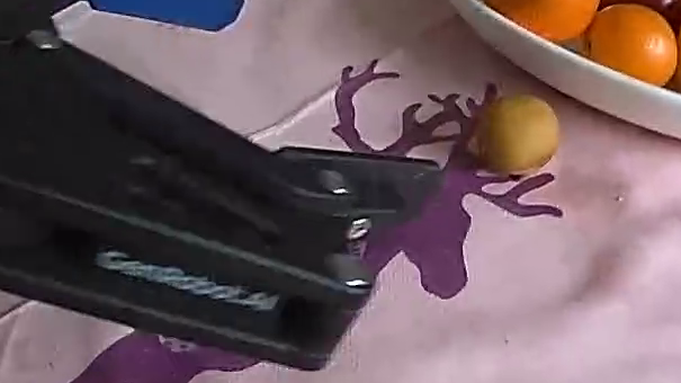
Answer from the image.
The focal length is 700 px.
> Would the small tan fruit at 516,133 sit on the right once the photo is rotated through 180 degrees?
no
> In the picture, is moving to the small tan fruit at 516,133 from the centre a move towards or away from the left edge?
away from
